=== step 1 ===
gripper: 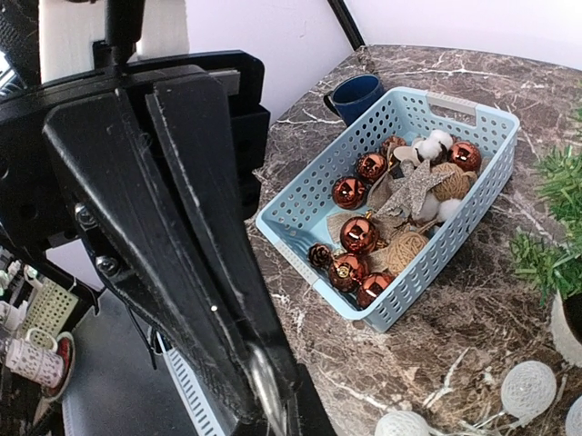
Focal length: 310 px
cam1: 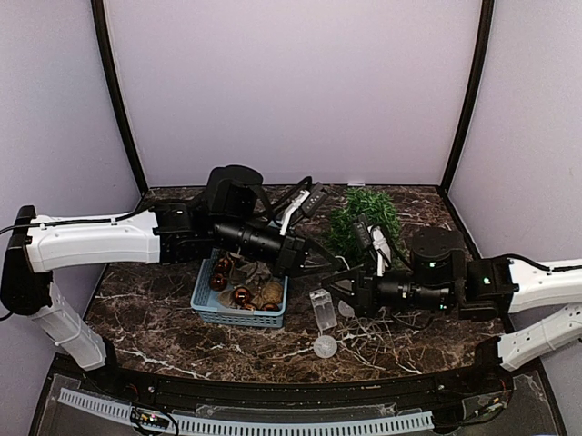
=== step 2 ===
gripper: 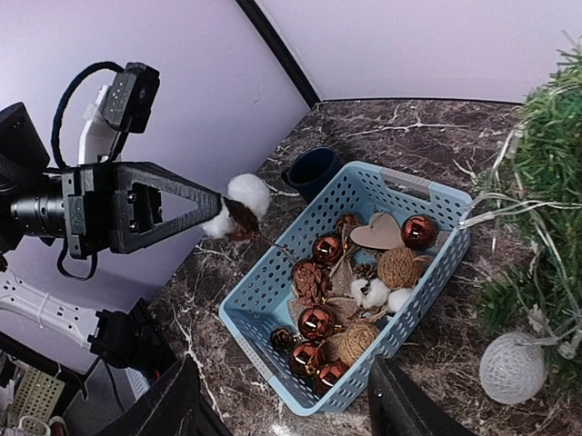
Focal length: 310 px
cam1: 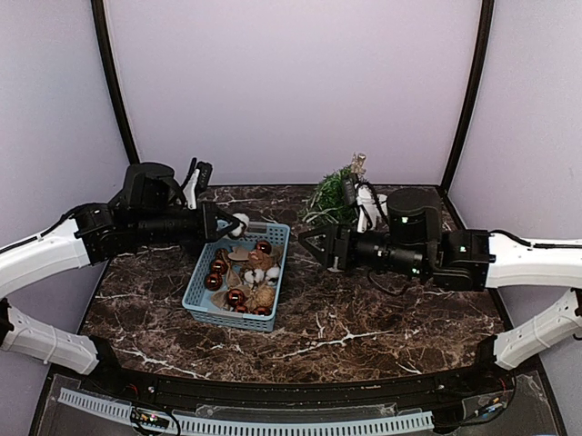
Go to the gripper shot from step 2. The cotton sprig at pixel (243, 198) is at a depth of 21 cm.
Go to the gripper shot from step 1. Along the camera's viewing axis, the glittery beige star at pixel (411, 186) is 33 cm out.
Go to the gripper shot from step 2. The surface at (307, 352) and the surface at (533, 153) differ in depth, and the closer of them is the surface at (533, 153).
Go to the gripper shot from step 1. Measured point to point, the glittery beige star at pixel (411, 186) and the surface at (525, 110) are 27 cm apart.
